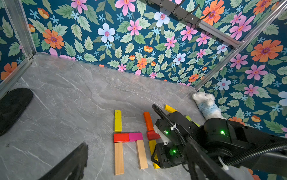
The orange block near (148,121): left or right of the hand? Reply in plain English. To grasp the orange block near (148,121), the jaws have to slide right.
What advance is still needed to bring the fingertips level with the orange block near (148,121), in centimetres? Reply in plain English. Counting only the direction the gripper points, the orange block near (148,121) is ahead of the jaw tips by 30.6 centimetres.
